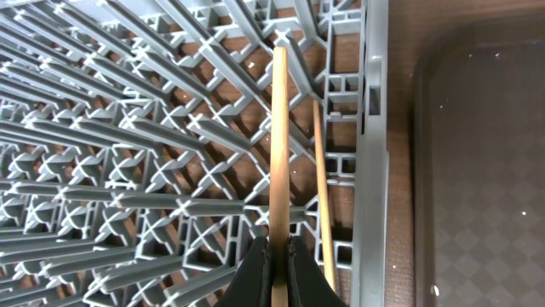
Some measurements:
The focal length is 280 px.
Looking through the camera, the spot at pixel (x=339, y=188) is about 22.0 cm away.
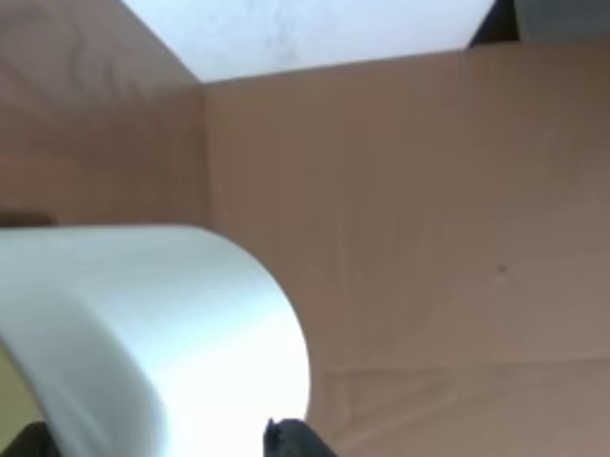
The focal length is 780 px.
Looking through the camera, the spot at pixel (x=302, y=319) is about 110.1 cm away.
